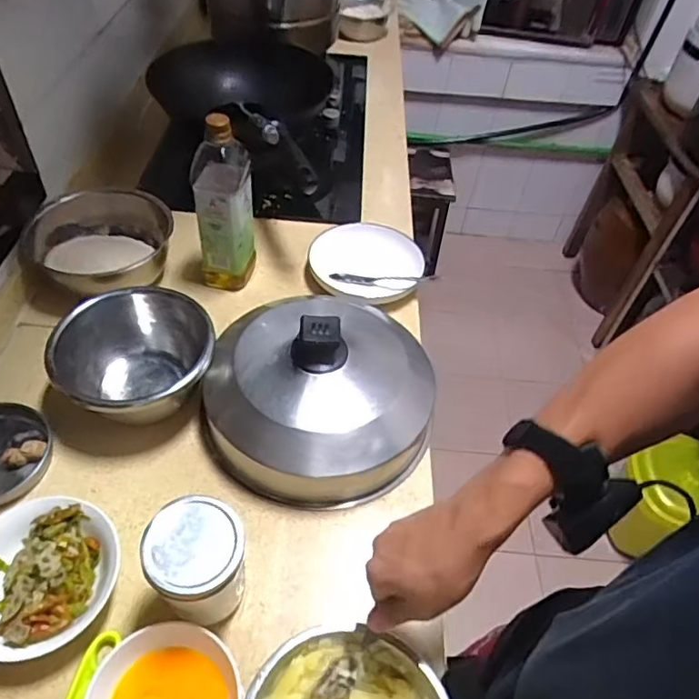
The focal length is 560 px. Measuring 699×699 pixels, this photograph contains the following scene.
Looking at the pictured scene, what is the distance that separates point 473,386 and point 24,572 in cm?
138.2

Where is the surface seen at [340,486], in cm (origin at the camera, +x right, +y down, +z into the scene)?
(-1.1, 15.3, 61.7)

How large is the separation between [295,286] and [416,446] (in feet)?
1.194

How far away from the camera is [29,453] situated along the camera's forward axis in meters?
0.640

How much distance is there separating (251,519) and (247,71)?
917mm

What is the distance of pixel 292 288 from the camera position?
2.970 ft

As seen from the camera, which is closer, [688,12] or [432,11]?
[688,12]

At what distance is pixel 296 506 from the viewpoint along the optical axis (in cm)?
63.1

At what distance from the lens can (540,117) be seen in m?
2.093

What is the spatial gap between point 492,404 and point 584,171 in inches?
44.27

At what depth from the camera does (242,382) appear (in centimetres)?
64.0

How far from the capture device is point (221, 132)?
712 millimetres

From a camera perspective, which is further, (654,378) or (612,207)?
(612,207)

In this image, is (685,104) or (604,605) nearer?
(604,605)

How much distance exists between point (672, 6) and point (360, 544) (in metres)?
1.766

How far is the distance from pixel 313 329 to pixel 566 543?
1.108 ft

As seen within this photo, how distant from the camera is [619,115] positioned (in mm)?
2015

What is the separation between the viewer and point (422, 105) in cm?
205.6

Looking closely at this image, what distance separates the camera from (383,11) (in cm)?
163.9

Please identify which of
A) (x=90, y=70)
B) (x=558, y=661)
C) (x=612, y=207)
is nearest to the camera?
(x=558, y=661)

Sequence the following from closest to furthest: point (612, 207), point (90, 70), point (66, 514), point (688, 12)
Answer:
point (66, 514) → point (90, 70) → point (688, 12) → point (612, 207)

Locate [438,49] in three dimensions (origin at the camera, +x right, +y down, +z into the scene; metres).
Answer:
(0.299, -1.019, 1.921)

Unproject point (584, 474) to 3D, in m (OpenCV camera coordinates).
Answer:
(0.165, 0.089, 0.401)
